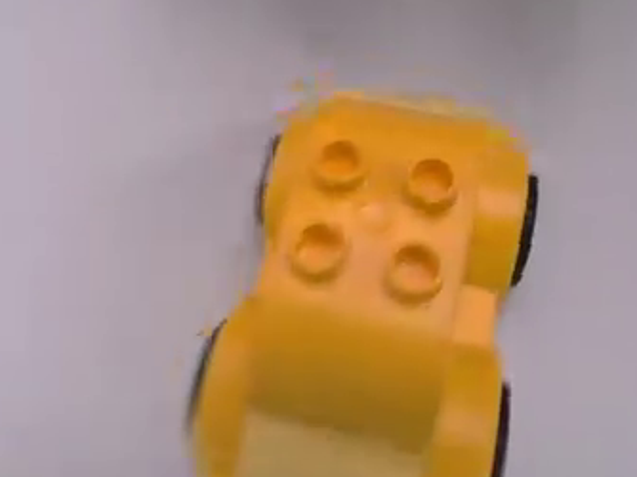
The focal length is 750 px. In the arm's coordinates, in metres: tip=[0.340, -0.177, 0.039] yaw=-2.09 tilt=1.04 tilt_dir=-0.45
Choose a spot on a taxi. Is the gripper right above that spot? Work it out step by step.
Taxi: pixel (365, 323)
Spot straight below the gripper: (352, 458)
Offset right in the picture ≈ 0.004 m
Offset up in the picture ≈ 0.019 m
Picture right, in the arm's axes = (cos(yaw), sin(yaw)) = (cos(-2.09), sin(-2.09)) = (-0.496, -0.868)
Picture up, in the arm's axes = (-sin(yaw), cos(yaw)) = (0.868, -0.496)
Move = offset right × picture right + offset up × picture up = 0.004 × (-0.496, -0.868) + 0.019 × (0.868, -0.496) = (0.015, -0.013) m
Goal = tip + move = (0.340, -0.177) + (0.015, -0.013) = (0.355, -0.190) m
Length of the move = √(0.015² + (-0.013)²) = 0.01985 m
Lined up (within 0.02 m)? 0.01985 < 0.02, so yes
